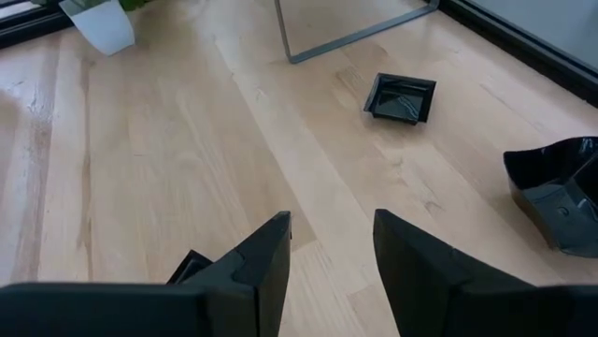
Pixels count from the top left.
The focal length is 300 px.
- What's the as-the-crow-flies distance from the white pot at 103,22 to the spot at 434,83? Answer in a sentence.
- distance from the white pot at 103,22 to the spot at 434,83 is roughly 451 millimeters
